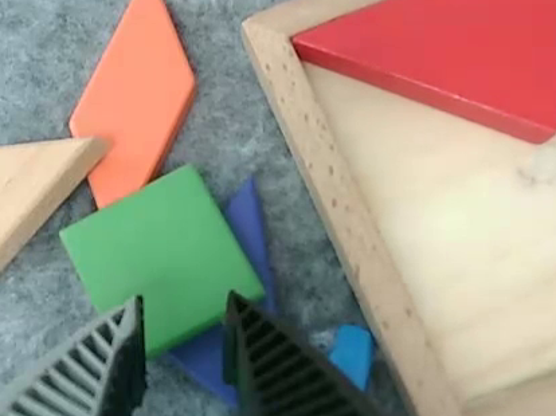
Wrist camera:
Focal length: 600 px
<question>If the photo is trimmed a little at a time from the top, which of the orange parallelogram or the dark blue triangle at [249, 228] gets cut off first?</question>
<answer>the orange parallelogram</answer>
<question>Nudge the green square a little leftward in the picture: are the plain wooden triangle at [22, 193] and the green square then closer together or further apart?</question>
<answer>closer together</answer>
<question>If a scanner read this picture from top to bottom, which of the dark blue triangle at [249, 228] or the orange parallelogram would get scanned last?</question>
<answer>the dark blue triangle</answer>
<question>From the camera's view, which side of the orange parallelogram should I push, left or right, to slide it toward the dark blue triangle at [249, 228]?</question>
<answer>left</answer>
<question>After a horizontal flip of the picture, would the dark blue triangle at [249, 228] sit further to the left or right than the orange parallelogram?</question>
<answer>left</answer>
<question>For a viewer looking at a mirror reflection of this photo, which item sits on the right-hand side, the green square or the plain wooden triangle at [22, 193]?</question>
<answer>the plain wooden triangle</answer>
